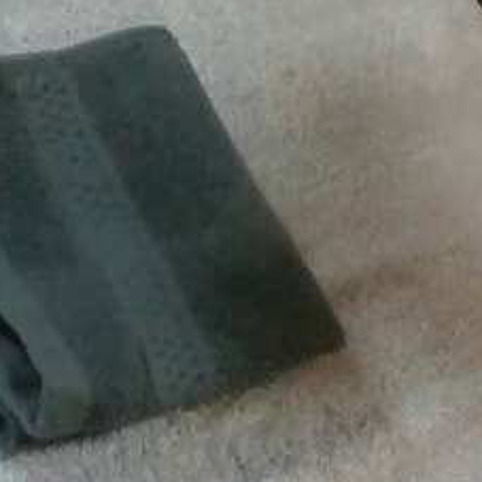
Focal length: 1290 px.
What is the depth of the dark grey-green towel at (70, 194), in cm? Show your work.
Actual size ~ 14.1 cm
Edges: (5, 58), (171, 407)
Size in the image = sqrt((171 - 5)**2 + (407 - 58)**2) = 386 px
Depth = focal length * actual size / size in the image = 1290 * 14.1 / 386 = 47.1 cm
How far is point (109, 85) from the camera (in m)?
0.472
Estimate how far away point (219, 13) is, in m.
0.562
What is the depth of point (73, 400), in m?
0.401
